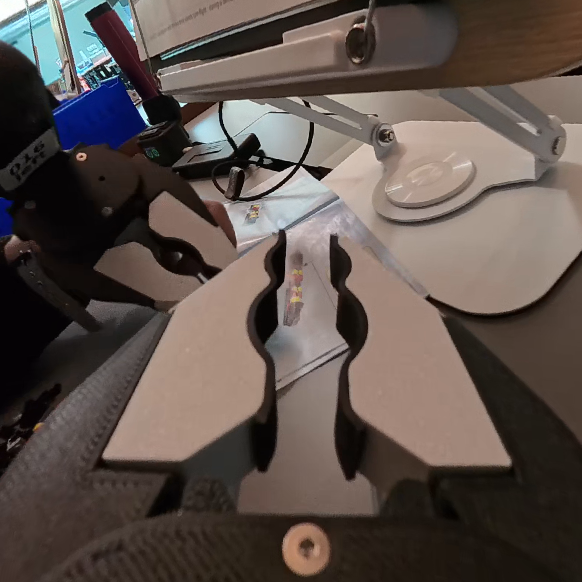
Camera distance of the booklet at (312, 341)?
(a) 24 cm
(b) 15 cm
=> (a) 24 cm
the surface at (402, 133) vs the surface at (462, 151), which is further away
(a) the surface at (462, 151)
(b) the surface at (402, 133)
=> (b) the surface at (402, 133)
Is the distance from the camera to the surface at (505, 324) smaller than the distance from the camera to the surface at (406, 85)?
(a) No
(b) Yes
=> (a) No
